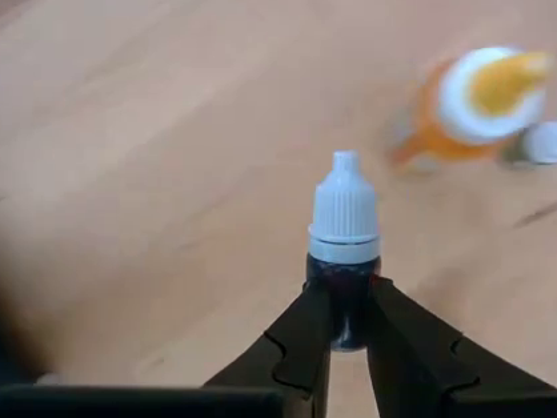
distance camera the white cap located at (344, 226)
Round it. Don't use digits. Ten centimetres
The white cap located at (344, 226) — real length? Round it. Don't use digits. Three centimetres
